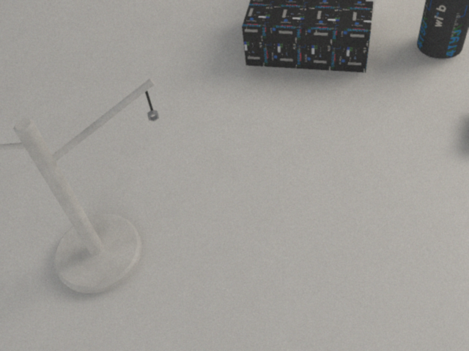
### How far off is the spot at pixel (x=242, y=13) from whoever took this picture?
[a] 137cm
[b] 92cm
[b]

### depth from camera for the box at pixel (x=308, y=34)
[a] 76cm
[b] 38cm
[a]

### How far is it from the box at pixel (x=308, y=34) over to the spot at pixel (x=195, y=112)?
[a] 20cm
[b] 4cm
[c] 2cm
[d] 9cm
[a]

### How far is the spot at pixel (x=76, y=284) beyond the spot at pixel (x=16, y=126) as seen from the camera?
[a] 4cm
[b] 28cm
[c] 7cm
[d] 14cm
[d]

### How far away does the spot at pixel (x=195, y=112) sit from the point where this was shot?
[a] 78cm
[b] 126cm
[a]

### between the spot at pixel (x=343, y=34) and the spot at pixel (x=437, y=227) which is further from camera
[a] the spot at pixel (x=437, y=227)
[b] the spot at pixel (x=343, y=34)
[b]

### Depth estimate for the spot at pixel (x=396, y=201), please.
[a] 40cm
[b] 65cm
[b]

